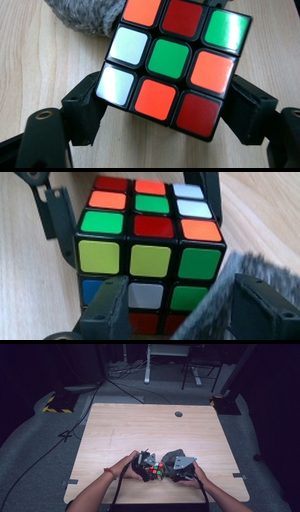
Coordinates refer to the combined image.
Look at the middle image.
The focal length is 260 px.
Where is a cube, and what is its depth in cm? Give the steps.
Position in the image: (148, 252)
Edges: (76, 250), (220, 263)
Apparent size = sqrt((220 - 76)**2 + (263 - 250)**2) = 145 px
Real size ~ 5.1 cm
Distance = focal length * real size / apparent size = 260 * 5.1 / 145 = 9.1 cm
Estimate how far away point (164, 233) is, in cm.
8.9
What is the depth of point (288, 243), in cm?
19.8
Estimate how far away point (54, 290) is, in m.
0.15
